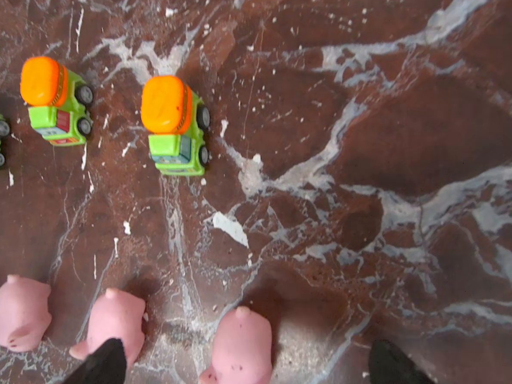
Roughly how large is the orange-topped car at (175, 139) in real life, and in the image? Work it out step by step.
Physical size ~ 5.2 cm
Opposite edges: (175, 77), (175, 174)
Apparent size = 174 - 77 = 97 px
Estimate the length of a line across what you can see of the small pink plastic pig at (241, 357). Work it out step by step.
Physical size ~ 3.1 cm
Opposite edges: (213, 347), (272, 369)
Apparent size = sqrt((272 - 213)**2 + (369 - 347)**2) = 63 px
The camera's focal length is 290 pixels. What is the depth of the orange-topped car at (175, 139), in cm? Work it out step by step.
Distance = focal length * physical size / apparent size = 290 * 5.2 / 97 = 15.5 cm
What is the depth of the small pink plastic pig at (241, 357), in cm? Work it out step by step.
Distance = focal length * physical size / apparent size = 290 * 3.1 / 63 = 14.3 cm
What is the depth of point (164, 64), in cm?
20.1
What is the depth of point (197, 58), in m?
0.19
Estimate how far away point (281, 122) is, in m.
0.17
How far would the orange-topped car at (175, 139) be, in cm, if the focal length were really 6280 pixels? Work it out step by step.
Distance = focal length * physical size / apparent size = 6280 * 5.2 / 97 = 336.7 cm
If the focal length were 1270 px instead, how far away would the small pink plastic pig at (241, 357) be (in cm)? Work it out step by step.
Distance = focal length * physical size / apparent size = 1270 * 3.1 / 63 = 62.5 cm
